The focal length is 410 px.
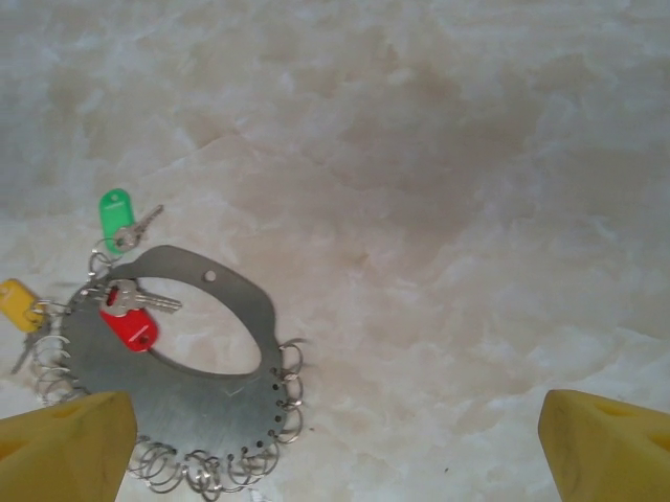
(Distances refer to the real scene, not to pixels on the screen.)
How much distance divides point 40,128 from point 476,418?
380 millimetres

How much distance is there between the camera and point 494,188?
0.257 meters

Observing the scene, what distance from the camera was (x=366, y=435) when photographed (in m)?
0.239

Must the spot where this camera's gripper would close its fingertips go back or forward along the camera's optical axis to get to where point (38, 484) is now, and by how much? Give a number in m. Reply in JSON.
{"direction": "back", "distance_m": 0.028}

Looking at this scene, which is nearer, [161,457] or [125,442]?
[125,442]

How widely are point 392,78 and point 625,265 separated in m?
0.187

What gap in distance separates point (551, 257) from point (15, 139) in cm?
40.3

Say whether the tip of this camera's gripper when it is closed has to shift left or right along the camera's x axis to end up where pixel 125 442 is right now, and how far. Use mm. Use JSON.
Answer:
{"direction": "left", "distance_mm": 47}

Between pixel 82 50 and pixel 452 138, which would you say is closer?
pixel 452 138

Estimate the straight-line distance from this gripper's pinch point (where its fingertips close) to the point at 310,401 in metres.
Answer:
0.165

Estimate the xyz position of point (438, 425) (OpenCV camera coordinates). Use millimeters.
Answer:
(59, 97, 234)

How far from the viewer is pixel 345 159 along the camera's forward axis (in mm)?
276

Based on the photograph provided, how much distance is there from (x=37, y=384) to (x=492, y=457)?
297 millimetres

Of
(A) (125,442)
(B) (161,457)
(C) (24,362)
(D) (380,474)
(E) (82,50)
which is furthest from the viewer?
(E) (82,50)

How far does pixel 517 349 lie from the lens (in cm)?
23.6

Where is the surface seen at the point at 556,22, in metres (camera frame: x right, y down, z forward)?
(0.148, -0.156, 0.272)

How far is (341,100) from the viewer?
11.24 inches

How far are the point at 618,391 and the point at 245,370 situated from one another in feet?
0.704

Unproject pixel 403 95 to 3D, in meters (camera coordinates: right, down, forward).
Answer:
(0.046, -0.109, 0.279)

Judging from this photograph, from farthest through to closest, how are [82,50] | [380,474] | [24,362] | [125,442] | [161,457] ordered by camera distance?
[82,50] → [24,362] → [161,457] → [380,474] → [125,442]

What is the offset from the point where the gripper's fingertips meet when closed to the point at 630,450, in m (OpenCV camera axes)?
(0.047, -0.004, -0.027)

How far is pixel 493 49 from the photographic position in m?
0.275

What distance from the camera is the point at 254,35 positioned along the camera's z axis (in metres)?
0.308

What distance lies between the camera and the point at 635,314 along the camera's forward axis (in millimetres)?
230

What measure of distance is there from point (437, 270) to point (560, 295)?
0.235ft

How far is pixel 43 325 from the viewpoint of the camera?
285mm

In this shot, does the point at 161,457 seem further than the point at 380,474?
Yes
